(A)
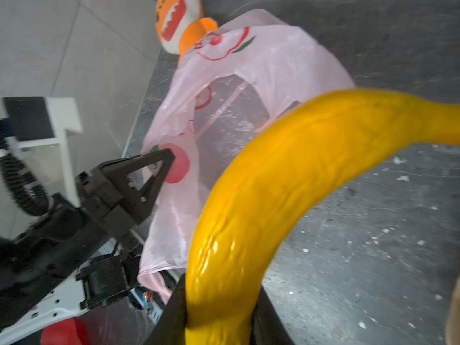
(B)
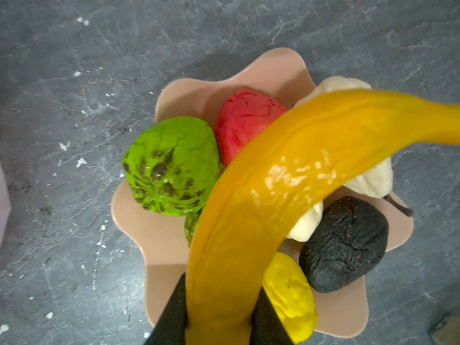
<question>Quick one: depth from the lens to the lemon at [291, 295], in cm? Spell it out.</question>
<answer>Sixteen centimetres</answer>
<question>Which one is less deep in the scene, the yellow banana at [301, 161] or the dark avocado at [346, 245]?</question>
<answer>The yellow banana</answer>
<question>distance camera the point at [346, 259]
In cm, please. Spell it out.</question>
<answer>Sixteen centimetres</answer>
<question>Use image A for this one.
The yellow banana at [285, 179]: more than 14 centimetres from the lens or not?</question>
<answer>No</answer>
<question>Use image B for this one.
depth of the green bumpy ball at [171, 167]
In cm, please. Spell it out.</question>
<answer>Eleven centimetres</answer>
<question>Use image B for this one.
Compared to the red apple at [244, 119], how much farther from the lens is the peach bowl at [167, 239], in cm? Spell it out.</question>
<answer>Five centimetres</answer>
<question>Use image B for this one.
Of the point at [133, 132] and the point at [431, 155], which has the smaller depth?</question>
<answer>The point at [133, 132]</answer>
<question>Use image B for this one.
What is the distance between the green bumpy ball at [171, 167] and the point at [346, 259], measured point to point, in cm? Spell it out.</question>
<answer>Sixteen centimetres</answer>
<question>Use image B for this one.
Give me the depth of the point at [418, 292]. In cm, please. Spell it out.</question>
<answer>Twenty-six centimetres</answer>
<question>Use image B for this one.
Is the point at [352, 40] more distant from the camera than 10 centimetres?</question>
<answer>Yes</answer>
